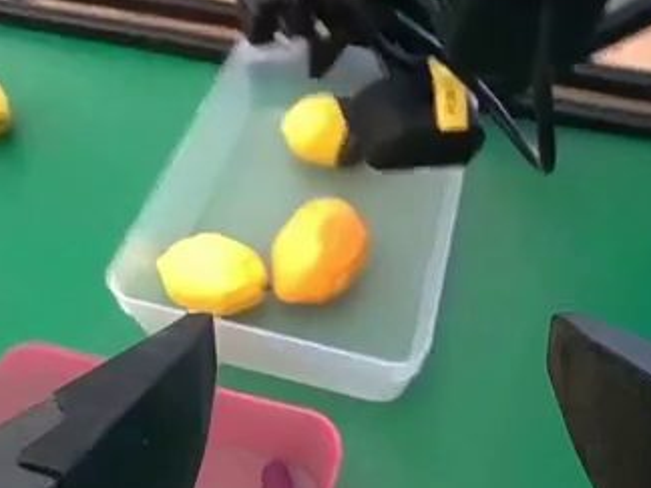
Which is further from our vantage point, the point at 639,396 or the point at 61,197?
the point at 61,197

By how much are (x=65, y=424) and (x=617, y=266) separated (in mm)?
458

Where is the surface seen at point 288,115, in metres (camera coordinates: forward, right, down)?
(0.497, -0.028, -0.098)

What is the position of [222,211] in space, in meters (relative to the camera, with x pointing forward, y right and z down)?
(0.485, -0.077, -0.024)

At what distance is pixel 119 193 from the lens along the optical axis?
1.635 feet

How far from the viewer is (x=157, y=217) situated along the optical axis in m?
0.41

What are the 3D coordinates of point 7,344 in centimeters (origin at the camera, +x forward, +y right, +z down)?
(42.1, -20.7, 6.5)

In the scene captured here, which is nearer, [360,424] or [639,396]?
[639,396]

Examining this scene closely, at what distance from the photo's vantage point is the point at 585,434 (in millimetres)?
95

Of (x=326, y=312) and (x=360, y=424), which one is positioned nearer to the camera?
(x=360, y=424)

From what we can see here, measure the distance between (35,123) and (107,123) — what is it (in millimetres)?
61

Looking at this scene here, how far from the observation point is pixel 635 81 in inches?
21.93

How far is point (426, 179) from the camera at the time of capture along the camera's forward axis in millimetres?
505

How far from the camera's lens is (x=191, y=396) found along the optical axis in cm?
9.2

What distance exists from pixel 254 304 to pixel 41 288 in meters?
0.15

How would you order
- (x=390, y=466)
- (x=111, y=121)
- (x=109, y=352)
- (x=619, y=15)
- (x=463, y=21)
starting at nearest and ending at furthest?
(x=463, y=21)
(x=390, y=466)
(x=109, y=352)
(x=619, y=15)
(x=111, y=121)

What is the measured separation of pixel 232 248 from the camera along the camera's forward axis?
41.1cm

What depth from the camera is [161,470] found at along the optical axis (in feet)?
0.27

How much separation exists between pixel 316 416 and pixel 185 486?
235 mm

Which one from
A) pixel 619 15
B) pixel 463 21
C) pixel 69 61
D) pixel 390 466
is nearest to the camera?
pixel 463 21

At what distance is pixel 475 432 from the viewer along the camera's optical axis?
386 mm

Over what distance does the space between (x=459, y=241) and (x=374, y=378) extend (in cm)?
15.3

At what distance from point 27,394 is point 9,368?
2.2 centimetres
